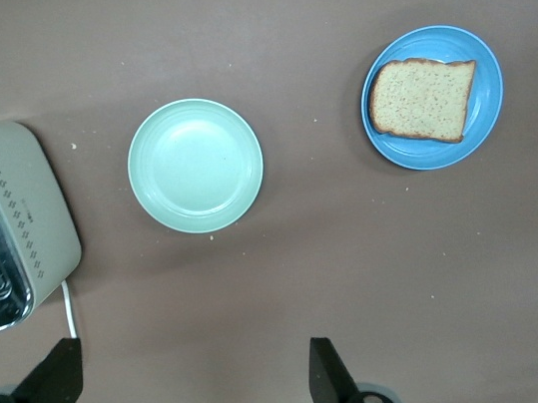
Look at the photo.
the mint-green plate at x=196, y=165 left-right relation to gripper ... Left.
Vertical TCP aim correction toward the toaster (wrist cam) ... Up.
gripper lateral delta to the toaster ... 23.2cm to the left.
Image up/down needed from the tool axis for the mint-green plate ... Up.
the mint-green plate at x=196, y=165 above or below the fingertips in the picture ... Above.
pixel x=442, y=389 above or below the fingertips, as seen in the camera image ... Below.
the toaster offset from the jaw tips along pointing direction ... 32.4cm.
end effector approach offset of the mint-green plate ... 42.8cm.
